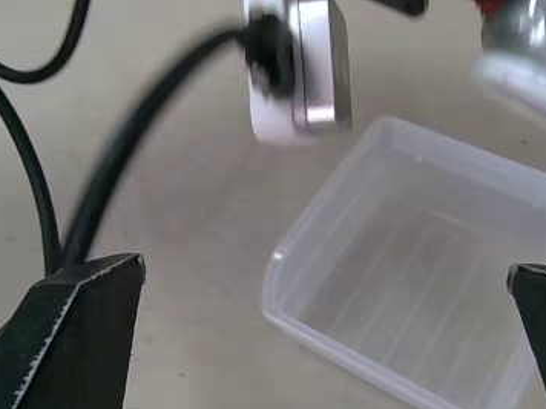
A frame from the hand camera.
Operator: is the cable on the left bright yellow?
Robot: no, it's black
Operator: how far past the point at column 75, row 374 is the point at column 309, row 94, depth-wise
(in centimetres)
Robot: approx. 10.5 cm
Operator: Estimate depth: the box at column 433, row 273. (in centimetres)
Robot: approx. 27.7 cm
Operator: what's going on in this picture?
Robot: a clear plastic container sits on a pale surface near a white and silver object with a black cable, with dark gripper fingers at the edges.
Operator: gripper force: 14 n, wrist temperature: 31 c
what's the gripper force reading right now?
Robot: 14 n
